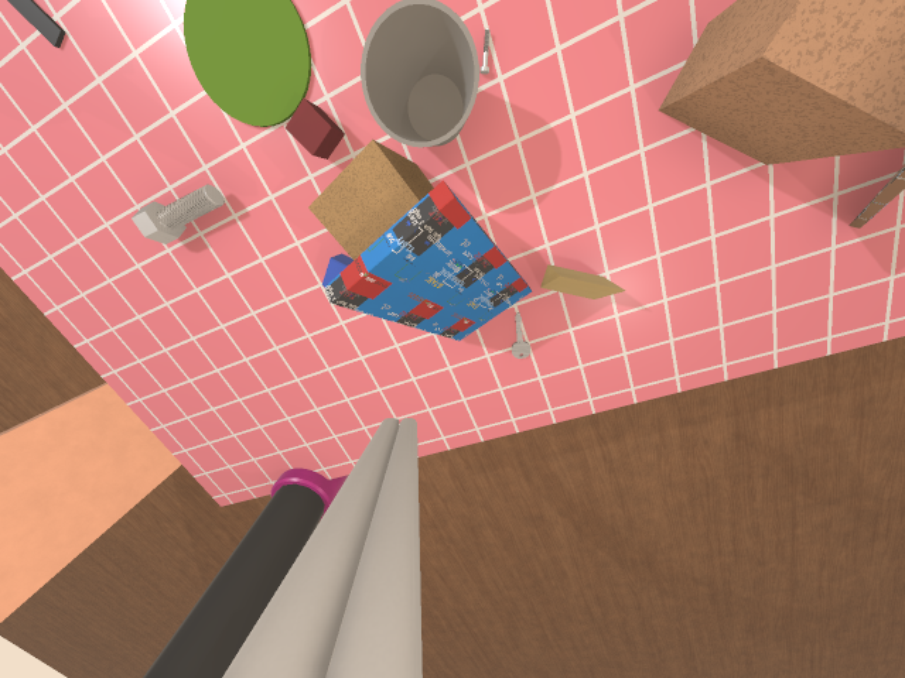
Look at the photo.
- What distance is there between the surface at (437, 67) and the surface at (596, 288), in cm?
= 21.7
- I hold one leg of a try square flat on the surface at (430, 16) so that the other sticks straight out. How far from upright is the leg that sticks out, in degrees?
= 81
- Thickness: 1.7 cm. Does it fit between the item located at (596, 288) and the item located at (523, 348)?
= yes
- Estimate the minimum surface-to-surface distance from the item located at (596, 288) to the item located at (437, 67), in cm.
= 13.1
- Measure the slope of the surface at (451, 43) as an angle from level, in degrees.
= 81
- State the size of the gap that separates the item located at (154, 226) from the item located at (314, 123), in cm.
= 9.9
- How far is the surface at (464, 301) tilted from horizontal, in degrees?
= 53
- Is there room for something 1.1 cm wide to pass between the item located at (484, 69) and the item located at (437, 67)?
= yes
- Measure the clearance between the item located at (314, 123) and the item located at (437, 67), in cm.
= 5.2
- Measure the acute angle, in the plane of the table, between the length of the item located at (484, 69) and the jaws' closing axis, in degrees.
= 87
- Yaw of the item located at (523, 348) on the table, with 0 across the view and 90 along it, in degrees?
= 82
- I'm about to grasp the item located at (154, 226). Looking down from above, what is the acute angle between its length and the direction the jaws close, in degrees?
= 21
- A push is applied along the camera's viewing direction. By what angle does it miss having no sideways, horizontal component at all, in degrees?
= 24
